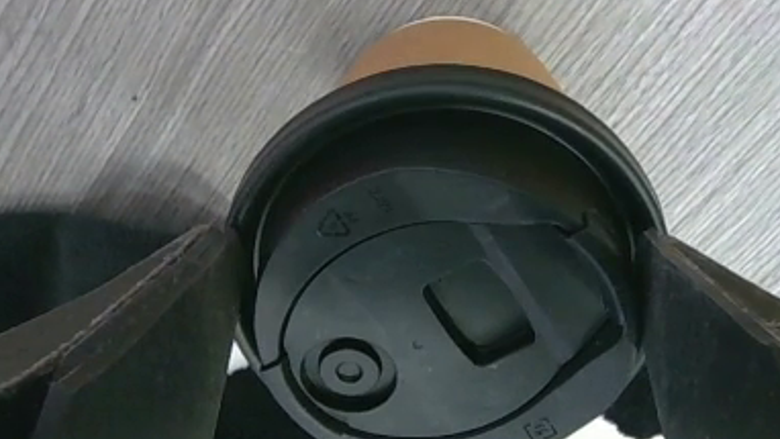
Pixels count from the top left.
How far is the black lid from the end effector fingertips? I need it in cm. Leave out the unit.
1.5
